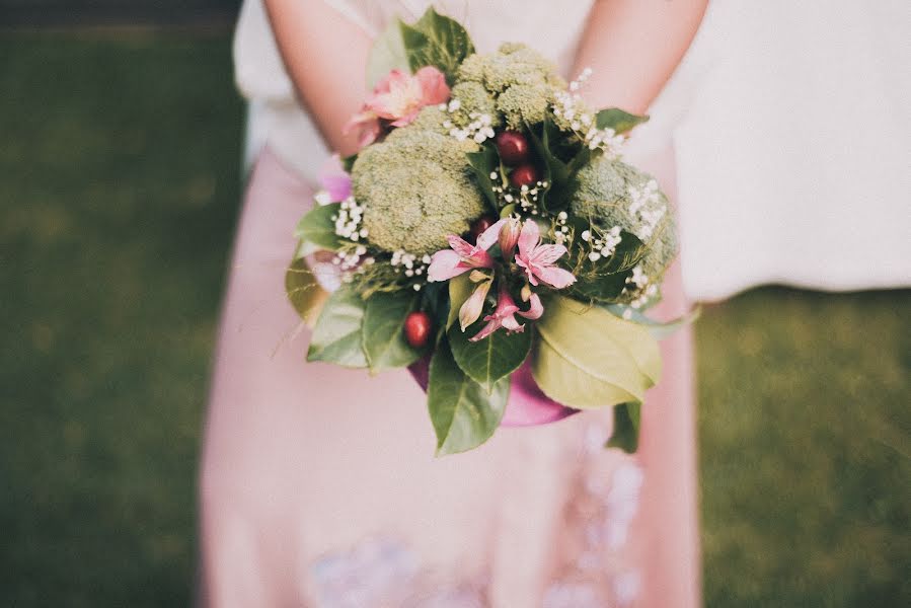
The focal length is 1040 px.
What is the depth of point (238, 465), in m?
0.820
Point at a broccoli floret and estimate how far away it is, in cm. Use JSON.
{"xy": [415, 190], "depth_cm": 60.1}
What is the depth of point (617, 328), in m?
0.631
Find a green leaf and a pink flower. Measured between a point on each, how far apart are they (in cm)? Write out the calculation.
Green leaf: at (593, 356), depth: about 62.1 cm
Pink flower: at (398, 101), depth: about 63.2 cm
Offset in the image plane: about 19.4 cm
Depth offset = 63.2 - 62.1 = 1.1 cm
Total distance = sqrt(offset in the image plane^2 + depth offset^2) = sqrt(19.4^2 + 1.1^2) = 19.4 cm
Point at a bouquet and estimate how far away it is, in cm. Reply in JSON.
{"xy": [486, 240], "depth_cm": 57.5}
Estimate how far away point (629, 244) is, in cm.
59.4
